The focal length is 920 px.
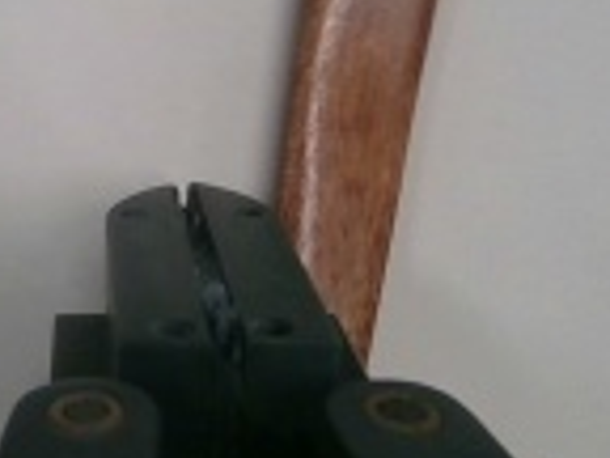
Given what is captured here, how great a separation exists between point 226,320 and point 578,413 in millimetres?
58

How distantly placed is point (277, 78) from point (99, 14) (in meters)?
0.024

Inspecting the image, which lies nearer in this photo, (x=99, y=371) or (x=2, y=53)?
(x=99, y=371)

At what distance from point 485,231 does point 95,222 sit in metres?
0.048

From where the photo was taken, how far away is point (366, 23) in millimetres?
118

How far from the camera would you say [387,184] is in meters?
0.117

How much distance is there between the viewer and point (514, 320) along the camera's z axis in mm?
121

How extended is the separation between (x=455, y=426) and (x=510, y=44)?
0.218ft

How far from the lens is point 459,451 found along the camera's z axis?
0.227 feet

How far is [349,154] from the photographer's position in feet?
0.382

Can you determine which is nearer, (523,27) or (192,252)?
(192,252)

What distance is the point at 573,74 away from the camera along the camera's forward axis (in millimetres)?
126

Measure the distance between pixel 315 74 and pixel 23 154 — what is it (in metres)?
0.038

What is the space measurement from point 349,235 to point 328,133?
1.3 cm

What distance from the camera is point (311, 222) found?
108 millimetres

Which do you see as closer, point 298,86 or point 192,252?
point 192,252

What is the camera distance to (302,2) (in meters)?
0.120

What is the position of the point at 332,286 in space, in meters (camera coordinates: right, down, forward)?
(0.003, 0.006, 0.104)

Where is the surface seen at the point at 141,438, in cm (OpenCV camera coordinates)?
(-1.2, 1.5, 6.5)

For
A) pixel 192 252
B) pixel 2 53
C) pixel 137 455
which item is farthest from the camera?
pixel 2 53

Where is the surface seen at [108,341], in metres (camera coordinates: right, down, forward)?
(-0.018, 0.010, 0.082)

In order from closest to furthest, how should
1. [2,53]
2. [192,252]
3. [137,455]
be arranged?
[137,455], [192,252], [2,53]

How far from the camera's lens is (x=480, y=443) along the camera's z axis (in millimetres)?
70
